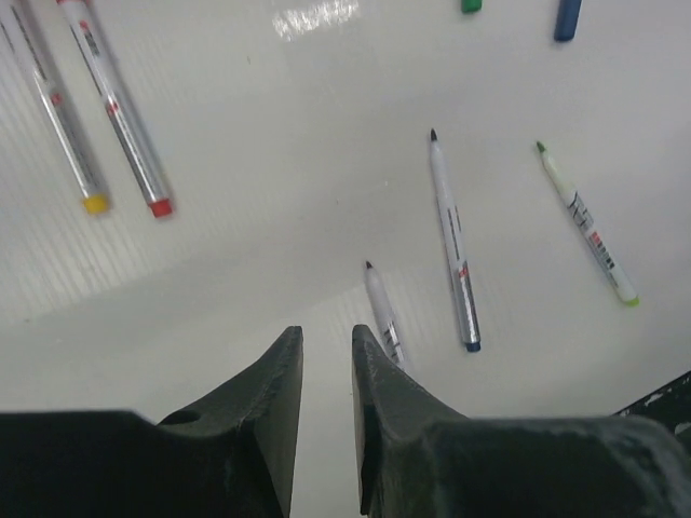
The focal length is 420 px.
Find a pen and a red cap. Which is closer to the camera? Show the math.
Pen: at (466, 315), depth ≈ 25.4 cm
Red cap: at (162, 209), depth ≈ 20.4 cm
Compare the depths: 20.4 < 25.4
Closer: red cap
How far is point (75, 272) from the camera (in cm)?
20.2
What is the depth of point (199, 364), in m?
0.223
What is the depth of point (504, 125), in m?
0.252
